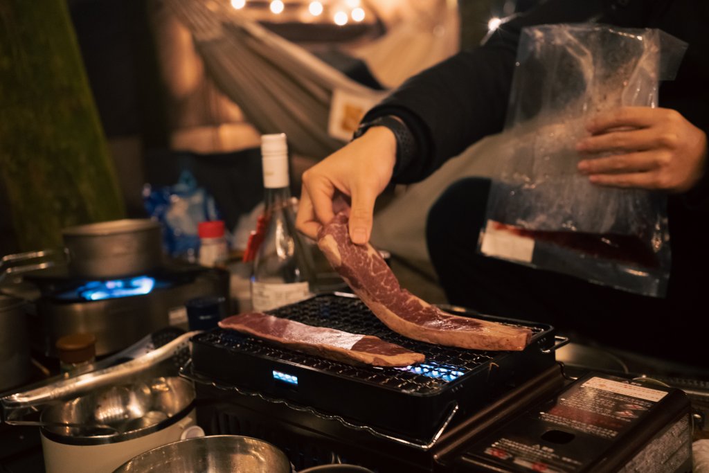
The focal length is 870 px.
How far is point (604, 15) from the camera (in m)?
1.081
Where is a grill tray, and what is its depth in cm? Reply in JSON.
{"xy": [371, 386], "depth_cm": 67.0}
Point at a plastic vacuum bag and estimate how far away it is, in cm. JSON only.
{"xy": [550, 157], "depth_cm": 104.1}
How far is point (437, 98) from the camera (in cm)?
105.2
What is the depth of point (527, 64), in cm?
109.0
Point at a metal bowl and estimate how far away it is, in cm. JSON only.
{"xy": [118, 412], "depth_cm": 82.0}
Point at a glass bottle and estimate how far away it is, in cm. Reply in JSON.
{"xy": [279, 237], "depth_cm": 103.5}
